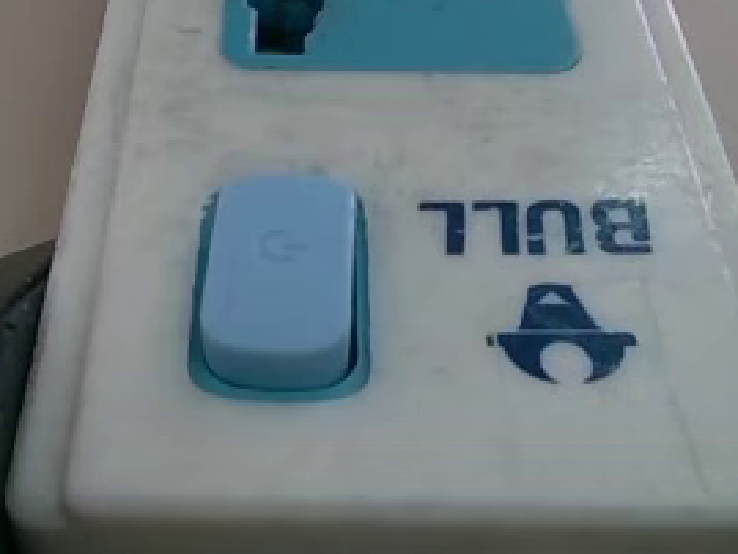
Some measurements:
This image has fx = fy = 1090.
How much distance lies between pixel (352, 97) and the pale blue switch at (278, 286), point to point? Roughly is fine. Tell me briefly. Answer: Around 1 inch, point to point.
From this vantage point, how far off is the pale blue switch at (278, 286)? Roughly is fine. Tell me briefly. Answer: Roughly 3 inches.
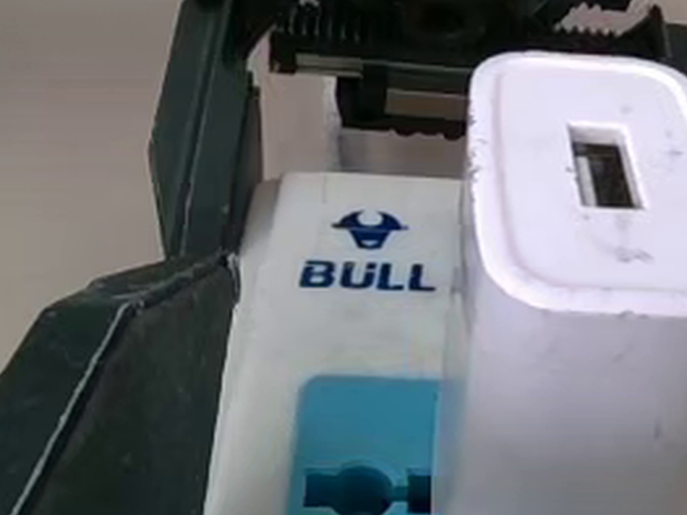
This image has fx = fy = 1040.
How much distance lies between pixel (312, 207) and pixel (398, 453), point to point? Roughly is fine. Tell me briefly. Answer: Around 2 inches, point to point.
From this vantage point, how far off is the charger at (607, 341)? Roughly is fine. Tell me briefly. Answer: Roughly 4 inches.
